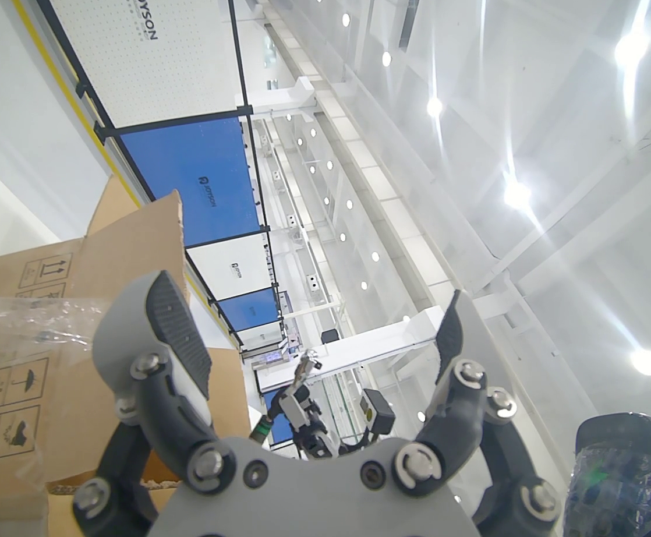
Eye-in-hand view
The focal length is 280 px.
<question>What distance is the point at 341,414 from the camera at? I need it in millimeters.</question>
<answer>7550 millimeters</answer>
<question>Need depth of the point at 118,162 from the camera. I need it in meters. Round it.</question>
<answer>2.21 meters</answer>
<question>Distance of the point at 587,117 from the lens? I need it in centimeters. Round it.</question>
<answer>351 centimeters</answer>
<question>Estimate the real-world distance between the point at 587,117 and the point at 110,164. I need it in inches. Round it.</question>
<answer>215 inches</answer>
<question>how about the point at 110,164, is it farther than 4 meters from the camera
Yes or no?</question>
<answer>No</answer>
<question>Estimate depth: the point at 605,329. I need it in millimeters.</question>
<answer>3849 millimeters</answer>
